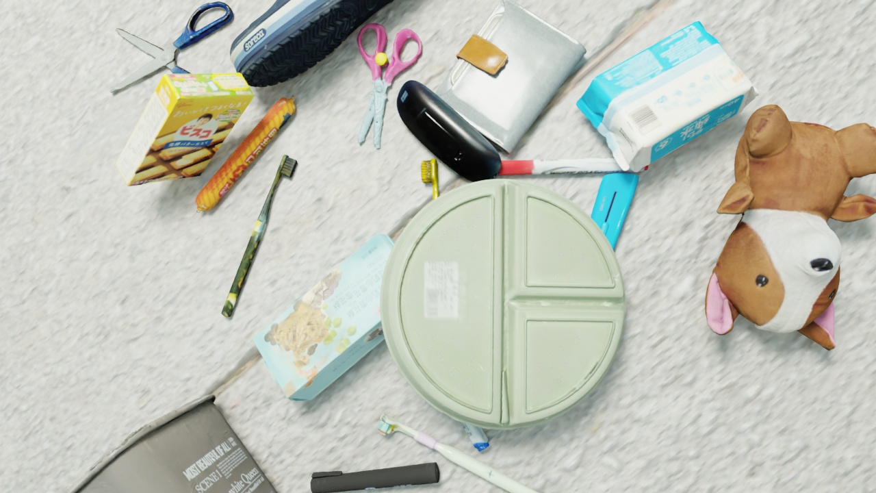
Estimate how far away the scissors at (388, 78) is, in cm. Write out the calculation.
Edge pixels: (407, 28), (377, 149)
True span parallel to the image plane ~ 13.2 cm
Span in pixels = sqrt((407 - 377)**2 + (149 - 28)**2) = 125 px
Focal length ~ 630 px
Distance = focal length * true span / span in pixels = 630 * 13.2 / 125 = 66.5 cm
